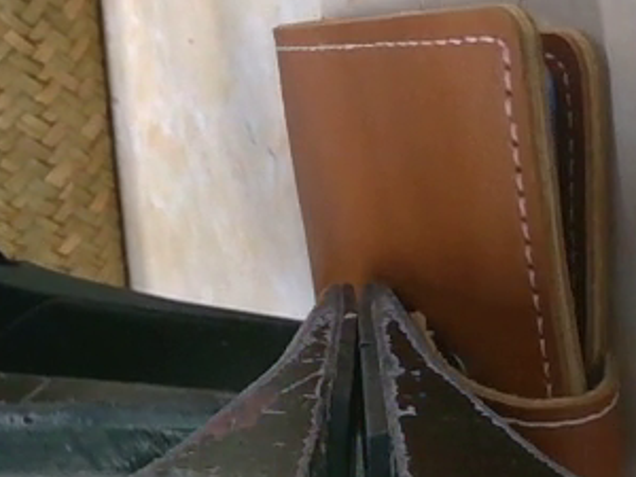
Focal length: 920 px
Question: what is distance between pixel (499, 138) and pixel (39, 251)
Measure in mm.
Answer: 272

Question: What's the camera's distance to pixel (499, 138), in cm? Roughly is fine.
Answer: 11

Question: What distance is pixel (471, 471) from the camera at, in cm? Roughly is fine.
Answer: 8

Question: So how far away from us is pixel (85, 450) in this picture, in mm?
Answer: 145

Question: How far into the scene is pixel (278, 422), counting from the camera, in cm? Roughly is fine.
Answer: 9

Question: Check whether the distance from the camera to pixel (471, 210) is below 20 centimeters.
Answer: Yes.

